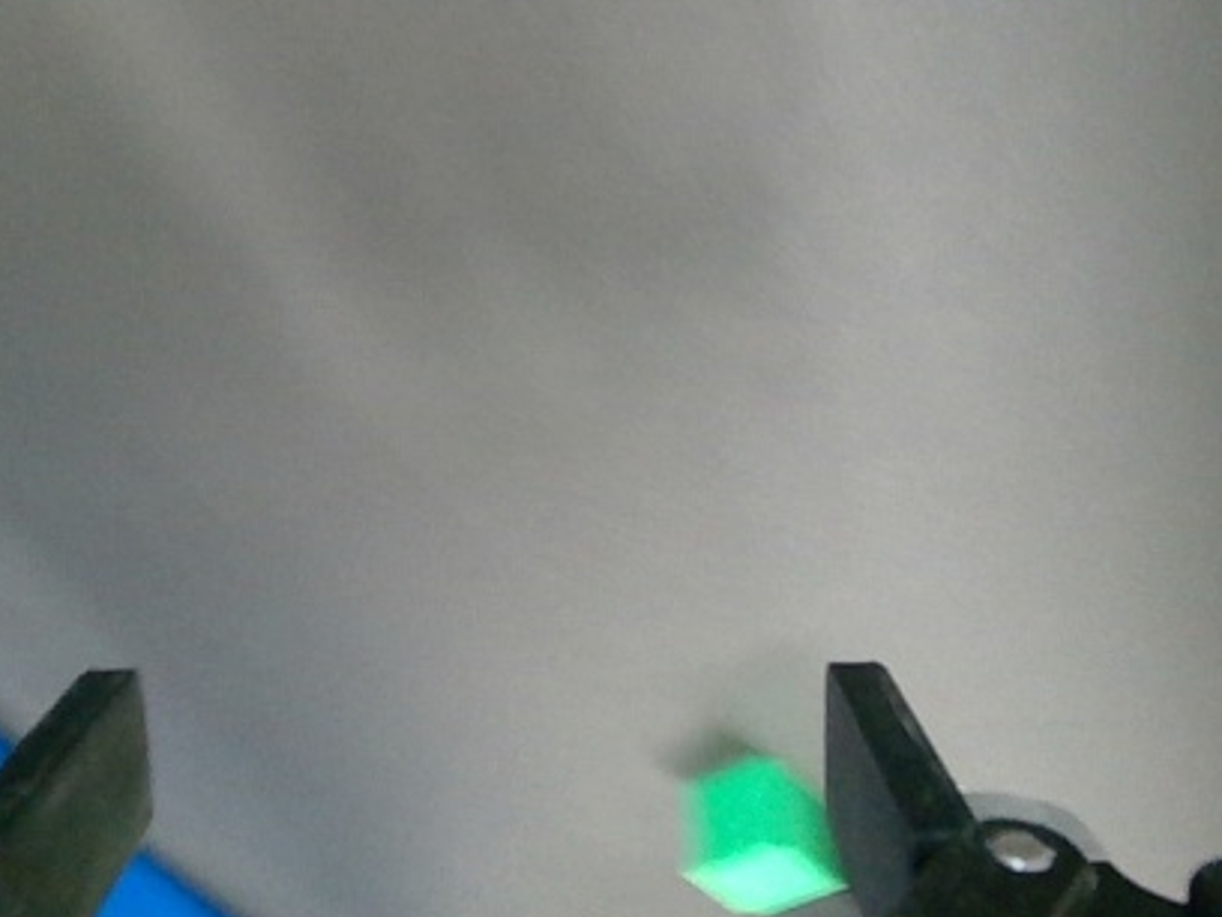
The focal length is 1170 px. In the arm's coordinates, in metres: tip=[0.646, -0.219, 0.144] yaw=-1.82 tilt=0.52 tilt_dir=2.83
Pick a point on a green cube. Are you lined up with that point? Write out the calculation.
Green cube: at (759, 840)
Where the gripper would land: (536, 215)
Offset right in the image ≈ 0.069 m
Offset up in the image ≈ -0.228 m
Image right, in the arm's axes = (cos(yaw), sin(yaw)) = (cos(-1.82), sin(-1.82)) = (-0.247, -0.969)
Image up, in the arm's axes = (-sin(yaw), cos(yaw)) = (0.969, -0.247)
Move = offset right * image right + offset up * image up = 0.069 * (-0.247, -0.969) + (-0.228) * (0.969, -0.247) = (-0.238, -0.011) m
Goal = tip + move = (0.646, -0.219) + (-0.238, -0.011) = (0.408, -0.230) m
Length of the move = sqrt((-0.238)^2 + (-0.011)^2) = 0.238 m
Lined up (within 0.02 m)? 0.238 >= 0.02, so no
